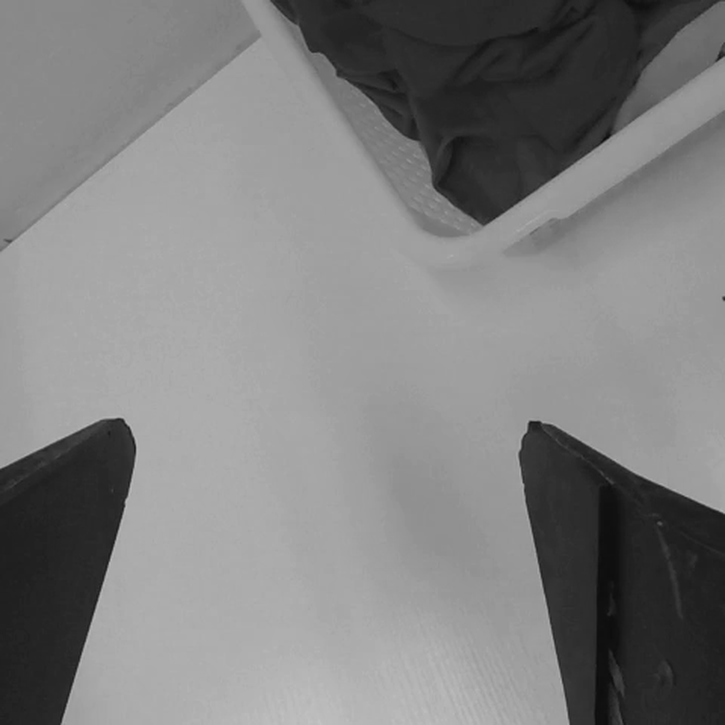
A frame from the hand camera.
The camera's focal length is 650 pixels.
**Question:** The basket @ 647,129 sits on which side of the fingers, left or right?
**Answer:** Right.

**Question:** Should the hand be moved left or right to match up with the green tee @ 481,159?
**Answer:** Right.

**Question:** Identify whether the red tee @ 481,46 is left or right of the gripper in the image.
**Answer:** Right.

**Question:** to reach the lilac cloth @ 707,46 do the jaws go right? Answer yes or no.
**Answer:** Yes.

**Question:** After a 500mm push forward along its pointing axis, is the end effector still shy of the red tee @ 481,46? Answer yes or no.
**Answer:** No.

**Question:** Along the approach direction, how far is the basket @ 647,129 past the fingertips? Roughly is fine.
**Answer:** Approximately 146mm.

